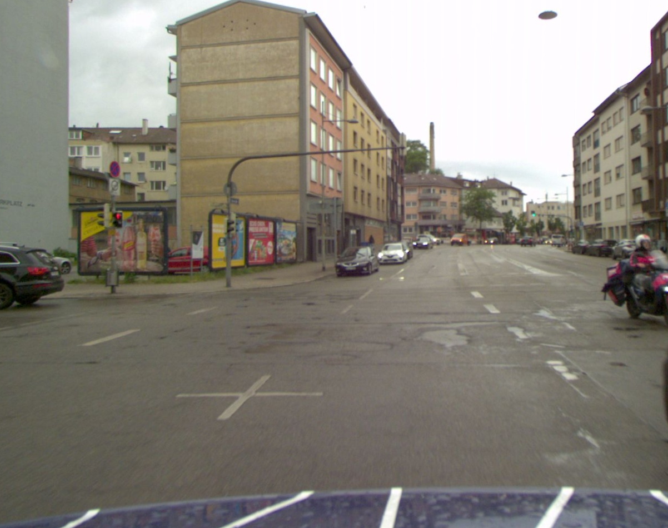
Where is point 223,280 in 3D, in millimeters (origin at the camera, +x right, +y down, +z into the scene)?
(-4951, 721, 24651)

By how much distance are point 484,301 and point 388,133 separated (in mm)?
51502

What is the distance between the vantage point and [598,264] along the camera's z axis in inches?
1548

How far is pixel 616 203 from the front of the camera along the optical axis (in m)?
49.5

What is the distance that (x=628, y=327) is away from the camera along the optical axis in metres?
9.38

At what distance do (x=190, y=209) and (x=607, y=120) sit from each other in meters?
44.3

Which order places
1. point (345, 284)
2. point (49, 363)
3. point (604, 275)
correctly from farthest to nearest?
point (604, 275) → point (345, 284) → point (49, 363)

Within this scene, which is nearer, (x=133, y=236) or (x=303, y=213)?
(x=133, y=236)

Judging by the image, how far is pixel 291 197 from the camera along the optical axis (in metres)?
37.2

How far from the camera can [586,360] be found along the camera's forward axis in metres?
8.72

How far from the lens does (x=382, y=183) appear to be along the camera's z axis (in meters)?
62.4

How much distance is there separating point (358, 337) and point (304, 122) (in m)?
29.8

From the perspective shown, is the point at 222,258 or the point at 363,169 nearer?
the point at 222,258

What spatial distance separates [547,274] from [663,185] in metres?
15.4

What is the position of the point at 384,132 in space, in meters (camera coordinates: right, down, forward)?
(6.90, -16.97, 63.79)

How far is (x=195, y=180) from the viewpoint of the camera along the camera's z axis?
39.3 meters

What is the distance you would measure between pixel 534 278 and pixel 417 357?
2123cm

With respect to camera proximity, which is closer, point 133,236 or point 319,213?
point 133,236

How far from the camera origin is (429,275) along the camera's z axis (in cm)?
3460

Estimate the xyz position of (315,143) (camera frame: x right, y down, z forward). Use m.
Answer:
(-1.10, -9.15, 38.23)

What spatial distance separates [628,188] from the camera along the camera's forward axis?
4614 centimetres

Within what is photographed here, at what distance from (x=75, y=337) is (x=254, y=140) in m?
29.2

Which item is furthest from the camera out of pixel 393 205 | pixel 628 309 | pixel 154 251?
pixel 393 205
